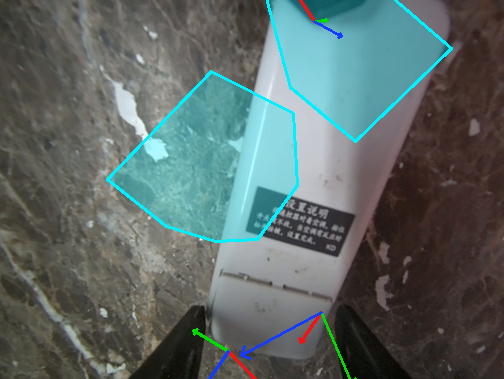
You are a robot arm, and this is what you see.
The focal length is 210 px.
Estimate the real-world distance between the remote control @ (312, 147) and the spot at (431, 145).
2.2 inches.
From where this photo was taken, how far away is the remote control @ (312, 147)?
2.7 inches.
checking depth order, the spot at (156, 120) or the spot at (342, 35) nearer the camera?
The spot at (342, 35).
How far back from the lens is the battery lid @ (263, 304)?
3.4 inches.
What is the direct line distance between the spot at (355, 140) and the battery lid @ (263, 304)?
2.7 inches.
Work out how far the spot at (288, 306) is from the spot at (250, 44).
3.8 inches.
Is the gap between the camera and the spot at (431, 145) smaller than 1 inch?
Nope.
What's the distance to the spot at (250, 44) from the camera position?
3.1 inches.
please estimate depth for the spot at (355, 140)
2.7 inches.
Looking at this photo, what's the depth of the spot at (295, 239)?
3.1 inches.
